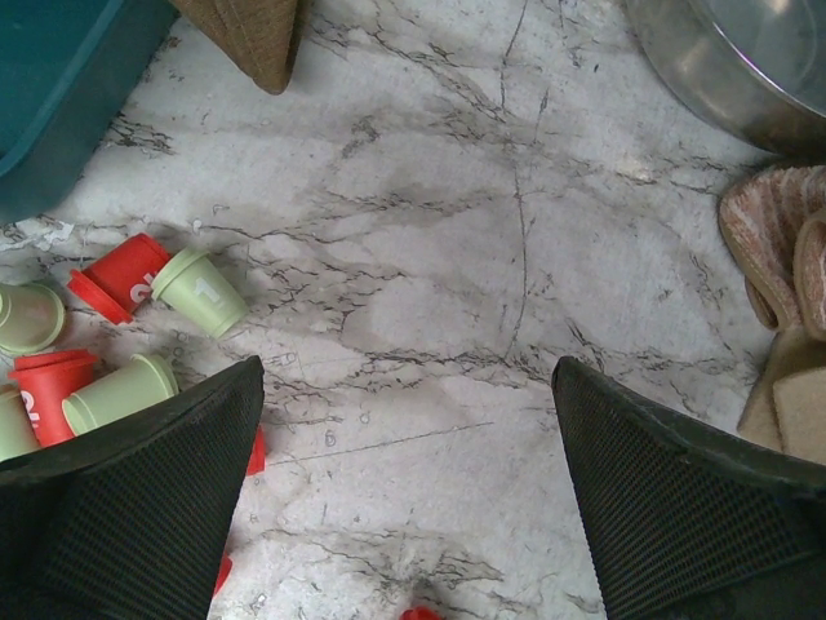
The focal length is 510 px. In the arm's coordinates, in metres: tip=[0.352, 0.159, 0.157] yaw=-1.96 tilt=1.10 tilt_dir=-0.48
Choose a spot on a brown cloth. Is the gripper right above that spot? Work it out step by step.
Brown cloth: at (256, 32)
Where the gripper would land: (364, 397)
Offset right in the picture: about -0.063 m
Offset up in the picture: about 0.183 m
Picture right, in the arm's axes = (cos(yaw), sin(yaw)) = (cos(-1.96), sin(-1.96)) = (-0.379, -0.925)
Picture up, in the arm's axes = (-sin(yaw), cos(yaw)) = (0.925, -0.379)
Move = offset right * picture right + offset up * picture up = -0.063 * (-0.379, -0.925) + 0.183 * (0.925, -0.379) = (0.193, -0.011) m
New position = tip + move = (0.352, 0.159) + (0.193, -0.011) = (0.545, 0.148) m
Distance to move = sqrt(0.193^2 + (-0.011)^2) = 0.193 m
Lined up (within 0.02 m)? 0.193 >= 0.02, so no
